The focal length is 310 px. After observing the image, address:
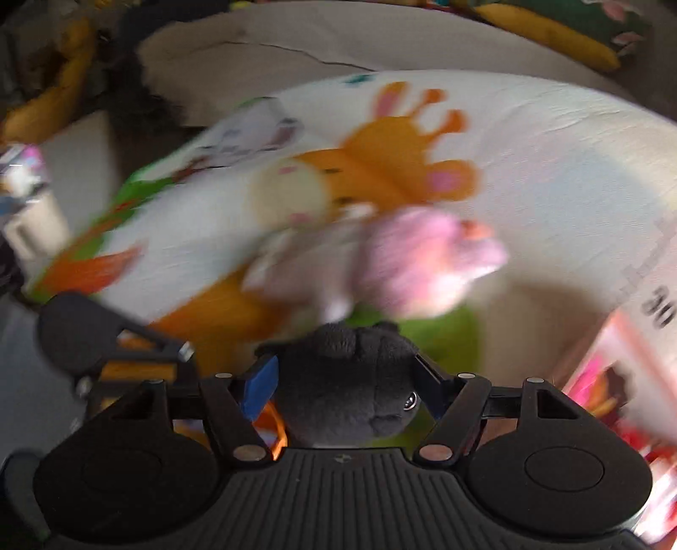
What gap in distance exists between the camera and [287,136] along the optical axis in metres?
0.467

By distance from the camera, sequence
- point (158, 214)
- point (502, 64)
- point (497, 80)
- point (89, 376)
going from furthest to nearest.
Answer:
point (502, 64)
point (158, 214)
point (497, 80)
point (89, 376)

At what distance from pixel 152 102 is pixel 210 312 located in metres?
1.995

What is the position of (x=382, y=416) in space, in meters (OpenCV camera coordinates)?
(0.016, 0.054, 0.121)

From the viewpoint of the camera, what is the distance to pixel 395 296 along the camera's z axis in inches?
7.91

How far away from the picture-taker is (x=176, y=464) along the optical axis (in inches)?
1.87

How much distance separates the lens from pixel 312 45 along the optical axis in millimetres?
1137

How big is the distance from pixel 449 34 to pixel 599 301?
3.114 feet

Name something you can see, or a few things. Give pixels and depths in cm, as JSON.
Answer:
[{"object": "dark grey fuzzy plush toy", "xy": [351, 381], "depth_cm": 12.2}]

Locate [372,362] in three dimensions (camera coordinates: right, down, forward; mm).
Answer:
(12, 31, 127)

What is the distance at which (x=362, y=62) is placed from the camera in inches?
39.46

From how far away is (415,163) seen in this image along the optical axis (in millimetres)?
321

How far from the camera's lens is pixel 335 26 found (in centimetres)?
99.9

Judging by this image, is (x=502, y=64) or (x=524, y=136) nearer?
(x=524, y=136)

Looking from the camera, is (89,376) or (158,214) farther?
(158,214)

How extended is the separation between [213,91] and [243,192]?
33.42 inches

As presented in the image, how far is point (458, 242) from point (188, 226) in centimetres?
27.5

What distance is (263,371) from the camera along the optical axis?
0.355 ft
